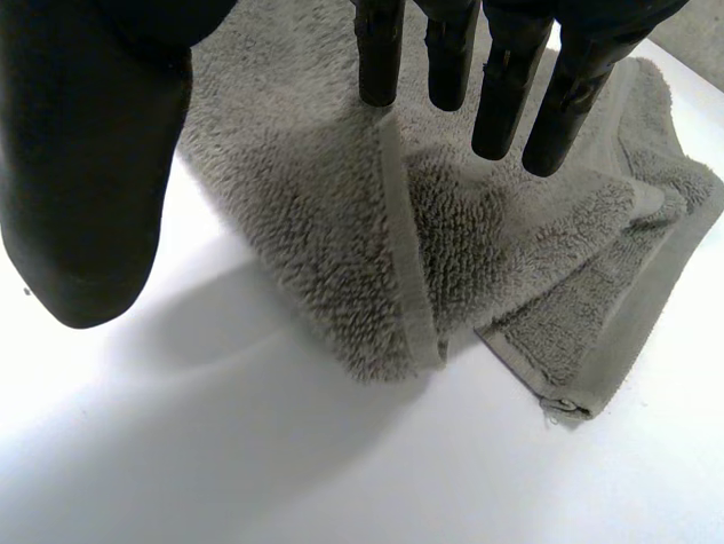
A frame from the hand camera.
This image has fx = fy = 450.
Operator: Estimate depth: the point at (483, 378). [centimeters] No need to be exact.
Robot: Maybe 16 cm.
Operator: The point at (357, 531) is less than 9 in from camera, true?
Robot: Yep.
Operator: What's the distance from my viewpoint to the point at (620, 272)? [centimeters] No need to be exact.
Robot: Looks like 21 cm.
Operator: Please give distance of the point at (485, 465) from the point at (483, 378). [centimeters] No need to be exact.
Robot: 3 cm or so.
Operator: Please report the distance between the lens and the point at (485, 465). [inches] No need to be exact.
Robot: It's roughly 6 in from the lens.
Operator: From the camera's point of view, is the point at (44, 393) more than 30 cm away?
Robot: Nope.
